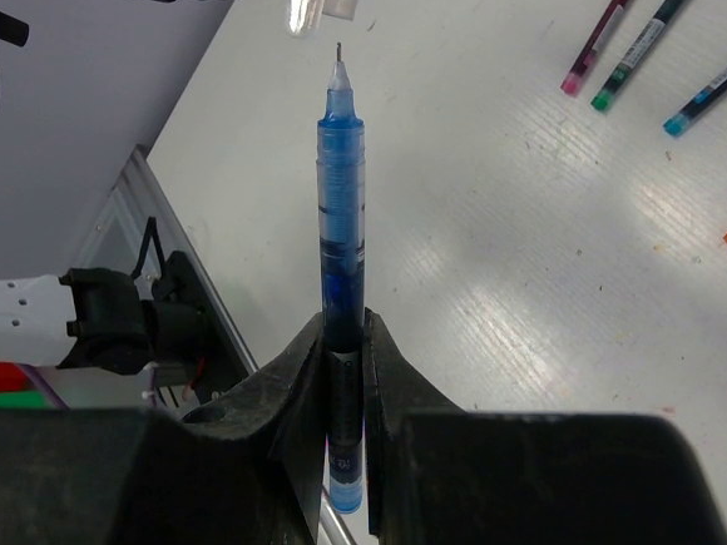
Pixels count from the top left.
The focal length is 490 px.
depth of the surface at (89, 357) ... 422 mm
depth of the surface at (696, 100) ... 280 mm
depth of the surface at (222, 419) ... 75 mm
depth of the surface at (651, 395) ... 284 mm
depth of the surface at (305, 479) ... 87 mm
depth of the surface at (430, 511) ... 32 mm
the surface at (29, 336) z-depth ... 379 mm
